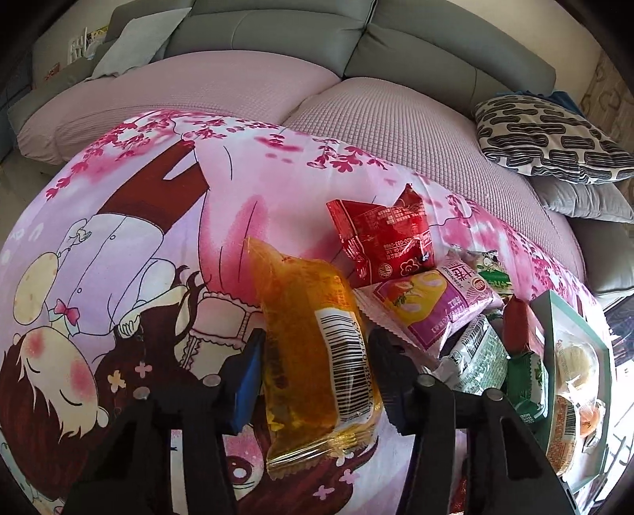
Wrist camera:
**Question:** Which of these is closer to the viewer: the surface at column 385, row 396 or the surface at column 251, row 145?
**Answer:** the surface at column 385, row 396

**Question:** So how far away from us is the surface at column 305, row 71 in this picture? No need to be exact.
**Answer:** about 49 centimetres

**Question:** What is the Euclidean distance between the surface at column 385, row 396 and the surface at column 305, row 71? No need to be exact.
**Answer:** about 72 centimetres

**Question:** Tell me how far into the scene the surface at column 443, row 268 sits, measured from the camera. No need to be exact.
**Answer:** about 14 centimetres

